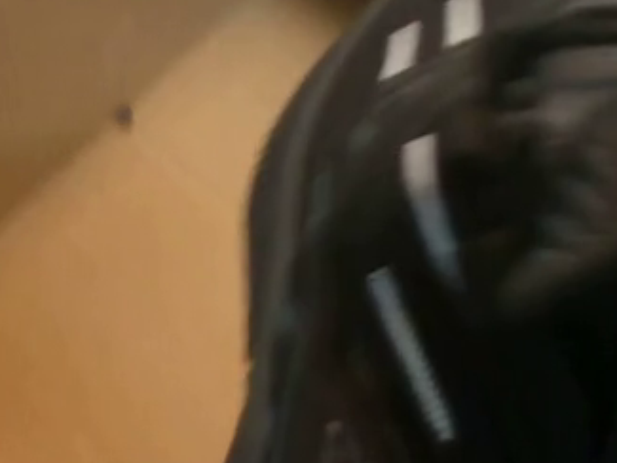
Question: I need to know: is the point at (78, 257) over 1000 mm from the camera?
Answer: No.

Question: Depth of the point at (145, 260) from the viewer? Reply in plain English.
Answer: From the viewpoint of this photo, the point at (145, 260) is 422 mm away.

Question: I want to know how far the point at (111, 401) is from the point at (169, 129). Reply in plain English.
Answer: Between the point at (111, 401) and the point at (169, 129), the distance is 111 mm.

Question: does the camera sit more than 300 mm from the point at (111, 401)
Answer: Yes.

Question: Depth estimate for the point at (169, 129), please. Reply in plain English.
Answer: The point at (169, 129) has a depth from the camera of 445 mm.

